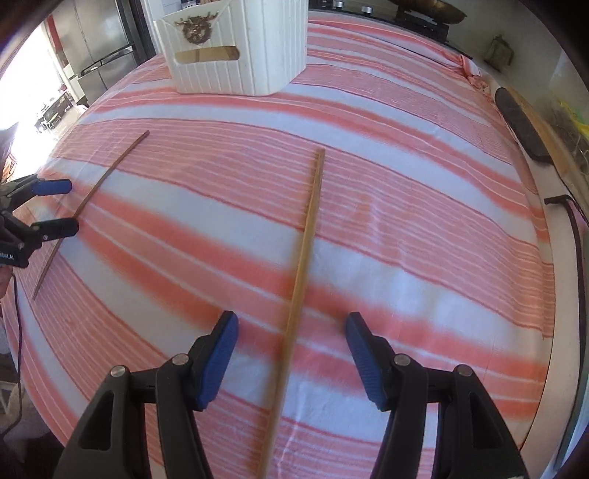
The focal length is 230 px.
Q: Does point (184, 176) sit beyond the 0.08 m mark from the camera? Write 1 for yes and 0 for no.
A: 1
